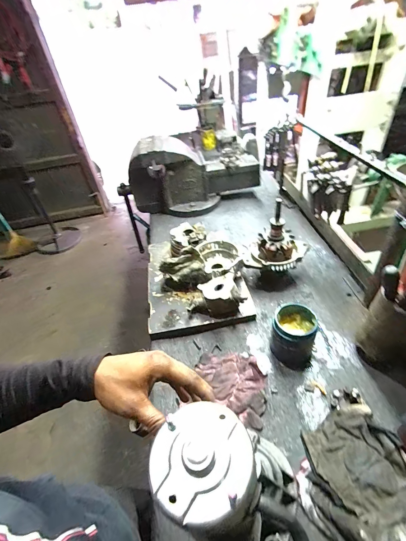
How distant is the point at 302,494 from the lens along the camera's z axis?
436 mm

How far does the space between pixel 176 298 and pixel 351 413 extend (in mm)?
476

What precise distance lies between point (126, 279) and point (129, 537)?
6.771ft

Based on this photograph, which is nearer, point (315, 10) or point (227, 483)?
point (227, 483)

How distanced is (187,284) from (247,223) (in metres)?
0.410

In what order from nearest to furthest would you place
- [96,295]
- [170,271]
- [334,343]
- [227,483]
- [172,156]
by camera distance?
1. [227,483]
2. [334,343]
3. [170,271]
4. [172,156]
5. [96,295]

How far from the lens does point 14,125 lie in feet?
7.321

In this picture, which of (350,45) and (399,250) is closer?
(399,250)

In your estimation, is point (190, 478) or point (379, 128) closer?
point (190, 478)

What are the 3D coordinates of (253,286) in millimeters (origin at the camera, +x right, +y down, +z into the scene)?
(148, 48, 802)

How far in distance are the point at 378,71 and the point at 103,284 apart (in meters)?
2.037

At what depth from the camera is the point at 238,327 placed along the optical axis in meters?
0.701

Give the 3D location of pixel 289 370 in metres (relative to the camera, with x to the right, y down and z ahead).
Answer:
(0.188, 0.219, 0.600)

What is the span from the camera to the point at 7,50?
194.6cm

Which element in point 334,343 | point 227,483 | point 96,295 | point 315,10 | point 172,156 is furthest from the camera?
point 96,295

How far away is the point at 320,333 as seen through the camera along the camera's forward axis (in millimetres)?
657

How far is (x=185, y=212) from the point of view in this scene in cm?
113.8

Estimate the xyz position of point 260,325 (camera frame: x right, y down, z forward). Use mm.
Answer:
(146, 140, 699)

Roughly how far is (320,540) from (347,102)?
1.296 meters

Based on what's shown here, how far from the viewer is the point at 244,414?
20.79 inches

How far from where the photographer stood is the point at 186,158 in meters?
1.022

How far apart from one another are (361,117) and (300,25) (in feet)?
1.572

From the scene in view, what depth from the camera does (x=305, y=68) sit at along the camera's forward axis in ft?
3.492
